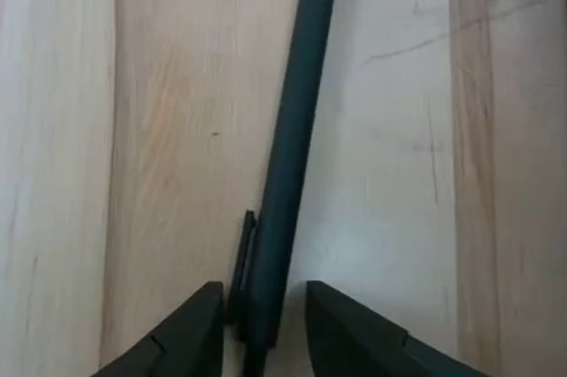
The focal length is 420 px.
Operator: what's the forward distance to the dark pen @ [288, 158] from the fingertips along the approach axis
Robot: Roughly 1.2cm.
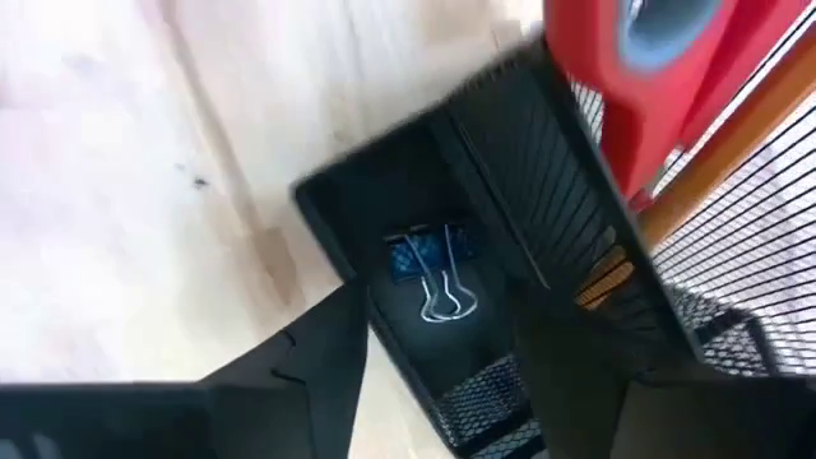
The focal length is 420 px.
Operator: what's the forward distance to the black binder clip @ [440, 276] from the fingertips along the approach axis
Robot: Roughly 5.4cm.
